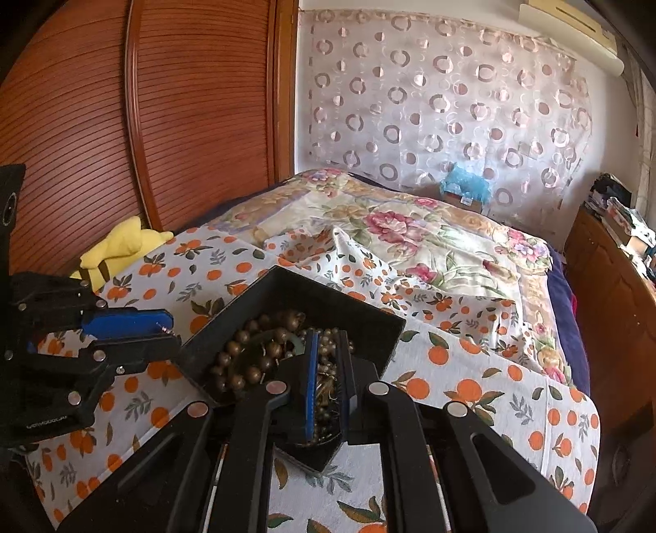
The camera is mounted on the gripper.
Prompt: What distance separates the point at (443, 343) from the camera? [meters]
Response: 0.230 meters

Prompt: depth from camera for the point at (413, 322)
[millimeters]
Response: 250 millimeters

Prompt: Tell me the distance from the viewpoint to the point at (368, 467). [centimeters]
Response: 14.6 centimeters

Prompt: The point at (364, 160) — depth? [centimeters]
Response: 190.9 centimeters

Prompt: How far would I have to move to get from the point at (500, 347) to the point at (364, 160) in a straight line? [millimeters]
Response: 1844 millimeters

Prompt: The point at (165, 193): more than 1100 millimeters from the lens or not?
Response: no

